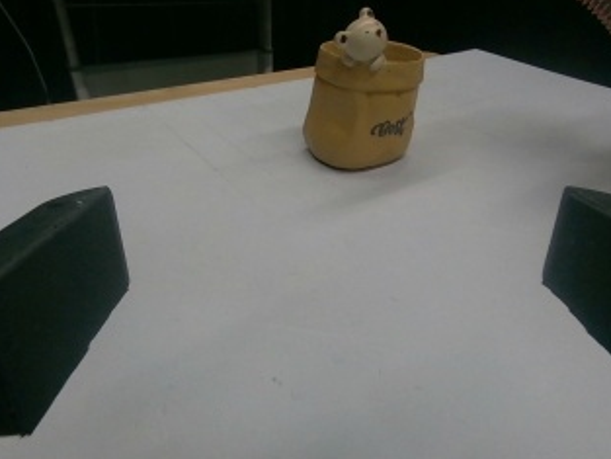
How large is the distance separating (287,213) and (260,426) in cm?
14.0

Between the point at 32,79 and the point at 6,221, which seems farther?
the point at 32,79

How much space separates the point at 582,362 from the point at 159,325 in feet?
0.616

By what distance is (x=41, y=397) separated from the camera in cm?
6.3

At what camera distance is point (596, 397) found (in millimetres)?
169

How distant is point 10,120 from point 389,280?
382 mm

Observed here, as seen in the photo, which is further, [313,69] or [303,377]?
[313,69]

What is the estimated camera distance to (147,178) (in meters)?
0.294

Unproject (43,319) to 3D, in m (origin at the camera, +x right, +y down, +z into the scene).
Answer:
(-0.039, 0.014, 0.064)

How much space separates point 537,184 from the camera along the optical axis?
1.034 ft

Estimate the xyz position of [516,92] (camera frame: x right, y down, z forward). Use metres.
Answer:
(0.254, -0.164, 0.502)

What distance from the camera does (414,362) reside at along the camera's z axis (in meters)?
0.179

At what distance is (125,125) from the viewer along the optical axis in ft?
1.192

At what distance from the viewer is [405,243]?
248 mm

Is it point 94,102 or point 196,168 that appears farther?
point 94,102

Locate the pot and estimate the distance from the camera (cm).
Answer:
(360, 104), 28.5 cm

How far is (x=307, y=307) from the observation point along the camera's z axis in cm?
20.2

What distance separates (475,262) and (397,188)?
0.085 m
